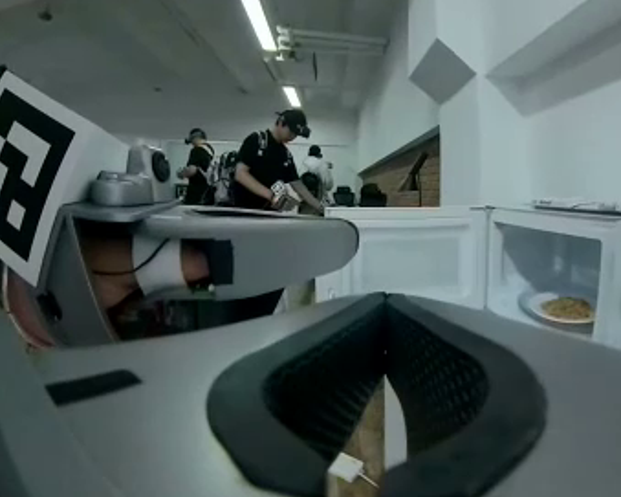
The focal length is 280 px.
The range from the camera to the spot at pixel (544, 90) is 58.3 centimetres.
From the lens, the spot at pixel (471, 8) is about 66.1 centimetres away.
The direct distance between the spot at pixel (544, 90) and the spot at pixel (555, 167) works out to 27.5 centimetres.
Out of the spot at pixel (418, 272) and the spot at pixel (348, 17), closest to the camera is the spot at pixel (418, 272).
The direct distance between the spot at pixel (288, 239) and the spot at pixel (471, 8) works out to 119.2 centimetres.
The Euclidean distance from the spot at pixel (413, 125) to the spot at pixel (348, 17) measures 203.1 centimetres.
